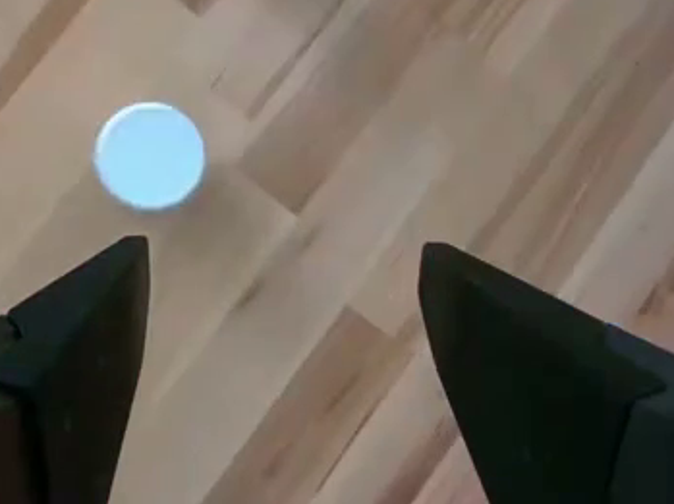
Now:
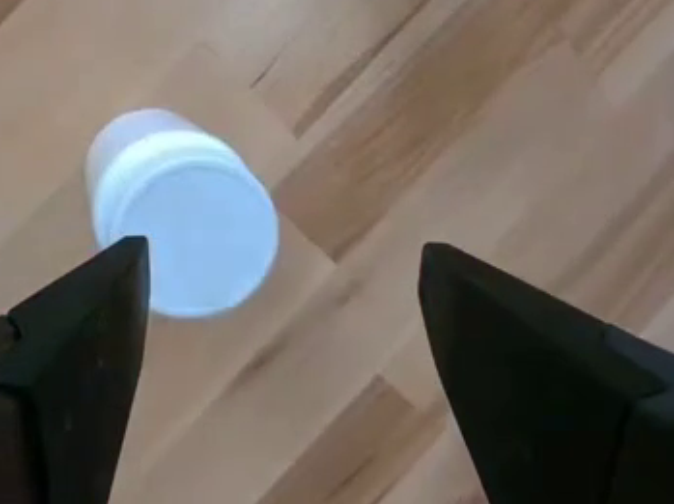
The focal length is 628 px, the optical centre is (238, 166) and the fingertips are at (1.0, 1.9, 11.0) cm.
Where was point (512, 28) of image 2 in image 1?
[404, 26]
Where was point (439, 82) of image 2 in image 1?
[354, 71]
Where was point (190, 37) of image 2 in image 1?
[163, 58]
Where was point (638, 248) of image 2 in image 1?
[556, 189]
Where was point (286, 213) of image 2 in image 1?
[251, 178]
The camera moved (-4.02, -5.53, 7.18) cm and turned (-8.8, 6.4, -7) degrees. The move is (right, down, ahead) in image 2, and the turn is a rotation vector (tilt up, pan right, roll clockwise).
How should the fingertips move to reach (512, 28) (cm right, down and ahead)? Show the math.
In image 1: (404, 26)
Lens distortion: small
With the camera's turn undone = (404, 26) rotated by (8.8, -6.4, 7) degrees = (358, -57)
Shift in x = 358 - 512 = -154 px
Pixels from centre = 358 - 238 = 120 px
Depth = (focal length * move right - pixels from centre * move ahead) / shift = (628 * (-4.02) - 120 * 7.18) / (-154) = (-2524.56 - 861.6) / (-154) = -3386.16 / (-154) = 22.0 cm
Right of the camera ≈ 9.7 cm
Down from the camera ≈ -4.9 cm
From the fingertips = (right, down, depth) - fingertips = (9.7, -4.9, 22.0) - (1.0, 1.9, 11.0) = (8.7, -6.8, 11.0) cm
Would the fingertips close on that exact spot? no
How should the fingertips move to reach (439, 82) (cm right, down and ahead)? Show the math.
In image 1: (354, 71)
Lens distortion: small
With the camera's turn undone = (354, 71) rotated by (8.8, -6.4, 7) degrees = (302, -17)
Shift in x = 302 - 439 = -137 px
Pixels from centre = 302 - 238 = 64 px
Depth = (focal length * move right - pixels from centre * move ahead) / shift = (628 * (-4.02) - 64 * 7.18) / (-137) = (-2524.56 - 459.52) / (-137) = -2984.08 / (-137) = 21.8 cm
Right of the camera = (x - centre x) * depth / focal length = (439 - 238) * 21.8 / 628 = 7.0 cm
Down from the camera = (y - centre y) * depth / focal length = (82 - 166) * 21.8 / 628 = -2.9 cm
From the fingertips = (right, down, depth) - fingertips = (7.0, -2.9, 21.8) - (1.0, 1.9, 11.0) = (6.0, -4.8, 10.8) cm
Would the fingertips close on that exact spot? no
